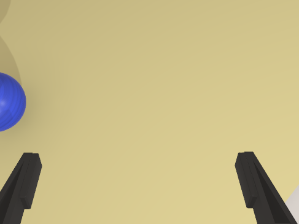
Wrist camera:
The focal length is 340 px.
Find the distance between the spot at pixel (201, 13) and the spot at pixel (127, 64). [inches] ~2.6in.
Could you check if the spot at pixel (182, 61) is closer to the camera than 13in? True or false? True.
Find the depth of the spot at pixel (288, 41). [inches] ~9.1in.
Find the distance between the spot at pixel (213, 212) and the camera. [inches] ~8.1in.
